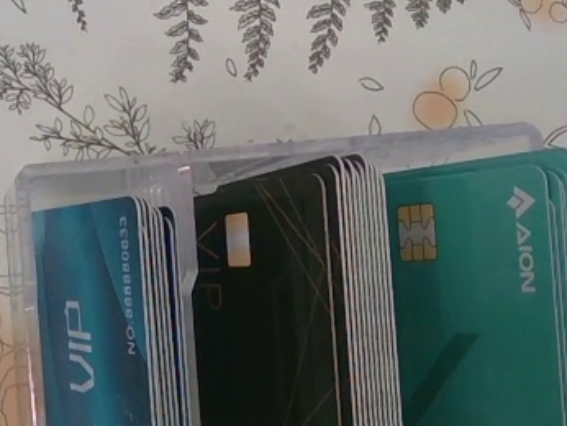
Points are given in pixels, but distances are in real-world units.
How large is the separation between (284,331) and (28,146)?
9.8 cm

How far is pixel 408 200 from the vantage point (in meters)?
0.121

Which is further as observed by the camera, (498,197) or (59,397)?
(59,397)

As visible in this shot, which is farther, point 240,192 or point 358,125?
point 358,125

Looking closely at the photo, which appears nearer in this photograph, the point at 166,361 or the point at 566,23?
the point at 166,361

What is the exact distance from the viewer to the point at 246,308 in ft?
0.412

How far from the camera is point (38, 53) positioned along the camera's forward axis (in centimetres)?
17.6

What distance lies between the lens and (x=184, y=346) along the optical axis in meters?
0.123

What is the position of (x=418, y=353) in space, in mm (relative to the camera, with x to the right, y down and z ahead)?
(26, 27, 121)

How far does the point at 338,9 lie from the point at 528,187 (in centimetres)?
9.3

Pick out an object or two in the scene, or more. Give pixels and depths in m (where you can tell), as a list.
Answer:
- black cards (282, 331): 0.118 m
- blue cards (102, 331): 0.132 m
- clear tray (30, 313)

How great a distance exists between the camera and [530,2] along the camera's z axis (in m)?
0.186

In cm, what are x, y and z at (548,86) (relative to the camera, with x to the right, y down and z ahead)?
(7.7, -3.7, 18.5)

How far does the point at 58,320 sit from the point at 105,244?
0.079ft

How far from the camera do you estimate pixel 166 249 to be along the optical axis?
0.403 ft

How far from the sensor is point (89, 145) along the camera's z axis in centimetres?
17.6

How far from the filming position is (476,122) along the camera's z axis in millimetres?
183
